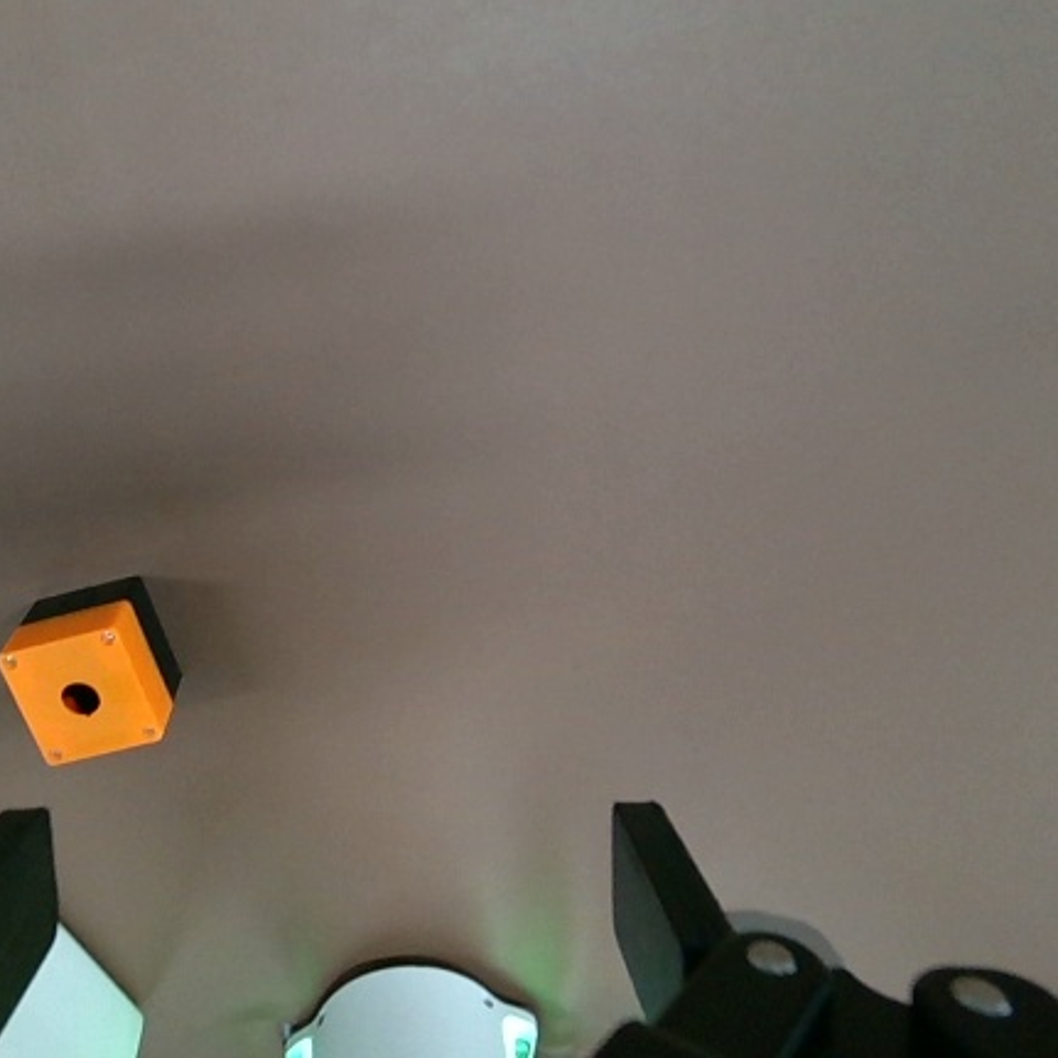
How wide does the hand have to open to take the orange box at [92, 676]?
The orange box at [92, 676] measures 87 mm across.
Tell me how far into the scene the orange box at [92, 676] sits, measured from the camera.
Along the camera's viewing axis, the orange box at [92, 676] is 527 mm out.
